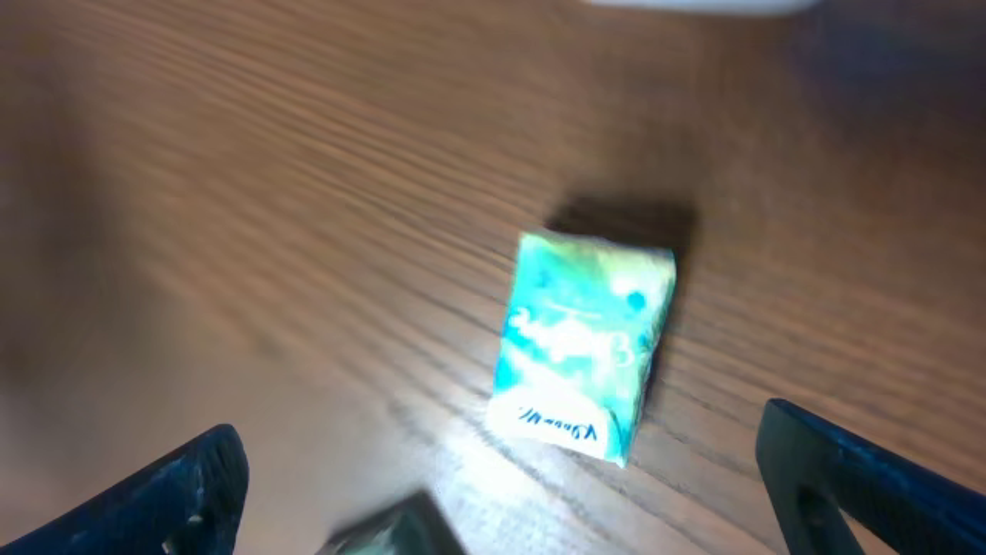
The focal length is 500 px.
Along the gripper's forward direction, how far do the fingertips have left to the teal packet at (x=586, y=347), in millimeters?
It's 68 millimeters.
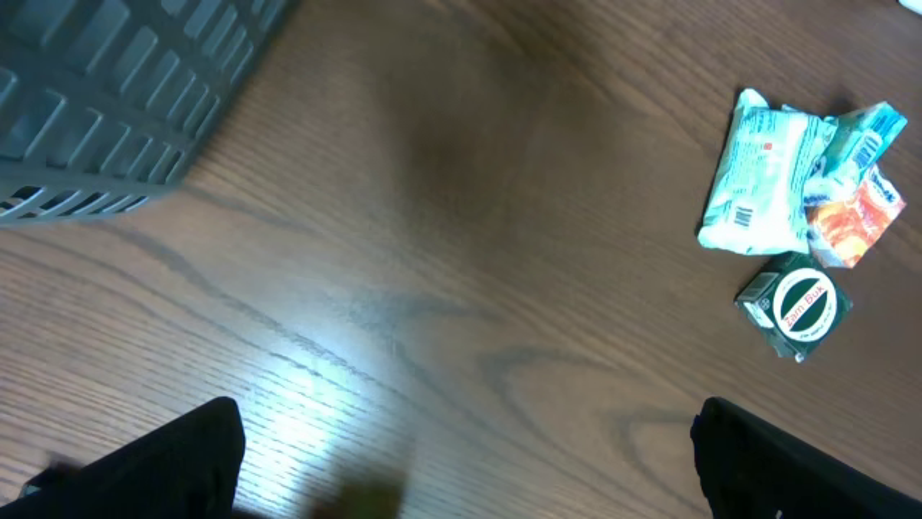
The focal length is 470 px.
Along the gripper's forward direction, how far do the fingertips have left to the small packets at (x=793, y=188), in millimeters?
It's 256 millimeters.
